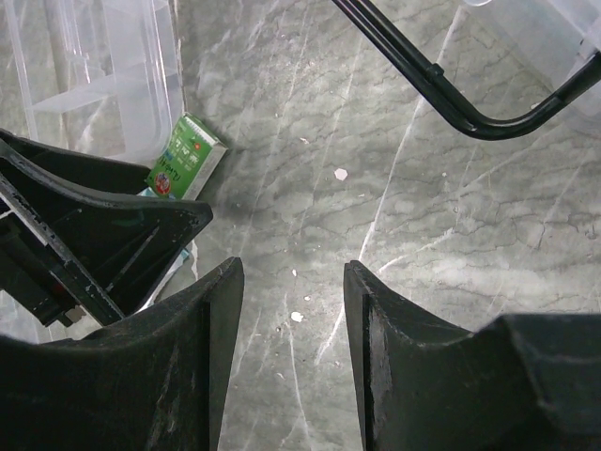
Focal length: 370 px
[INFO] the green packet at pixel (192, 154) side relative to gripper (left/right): Left.
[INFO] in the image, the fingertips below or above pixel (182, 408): Above.
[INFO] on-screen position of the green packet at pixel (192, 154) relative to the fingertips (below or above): Above.
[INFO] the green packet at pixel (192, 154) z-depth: 9.1 inches.
